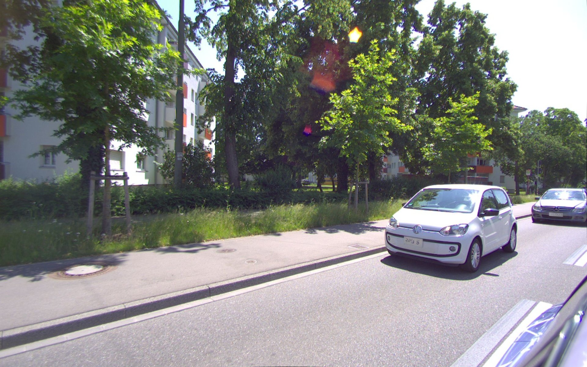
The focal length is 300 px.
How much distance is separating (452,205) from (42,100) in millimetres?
8347

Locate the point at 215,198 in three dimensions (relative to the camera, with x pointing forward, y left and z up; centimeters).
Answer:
(1169, 284, -69)

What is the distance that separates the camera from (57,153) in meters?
5.96

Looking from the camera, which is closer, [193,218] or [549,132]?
[193,218]

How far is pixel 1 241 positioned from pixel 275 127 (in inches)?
696

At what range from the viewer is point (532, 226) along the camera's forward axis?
11.1 meters

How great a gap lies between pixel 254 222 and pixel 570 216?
41.1 ft

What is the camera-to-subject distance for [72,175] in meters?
11.3

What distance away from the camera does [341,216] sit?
9.87m

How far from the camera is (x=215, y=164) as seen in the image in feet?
46.9

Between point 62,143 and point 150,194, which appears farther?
point 150,194

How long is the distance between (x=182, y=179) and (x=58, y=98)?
7944 millimetres

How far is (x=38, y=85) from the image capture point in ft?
18.1

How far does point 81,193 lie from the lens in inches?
355

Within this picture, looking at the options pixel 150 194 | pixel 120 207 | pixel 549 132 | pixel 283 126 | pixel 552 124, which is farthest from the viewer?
pixel 549 132

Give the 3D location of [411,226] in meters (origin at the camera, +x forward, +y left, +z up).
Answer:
(5.69, -2.30, -0.83)

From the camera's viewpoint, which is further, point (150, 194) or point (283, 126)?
point (283, 126)

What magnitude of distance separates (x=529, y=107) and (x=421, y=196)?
6056cm

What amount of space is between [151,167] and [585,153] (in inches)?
2369

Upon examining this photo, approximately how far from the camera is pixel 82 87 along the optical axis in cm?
536

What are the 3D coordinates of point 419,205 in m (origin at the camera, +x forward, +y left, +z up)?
(6.39, -2.74, -0.52)

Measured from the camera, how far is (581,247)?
724 centimetres

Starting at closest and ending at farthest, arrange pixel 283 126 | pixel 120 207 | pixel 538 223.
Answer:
pixel 120 207, pixel 538 223, pixel 283 126
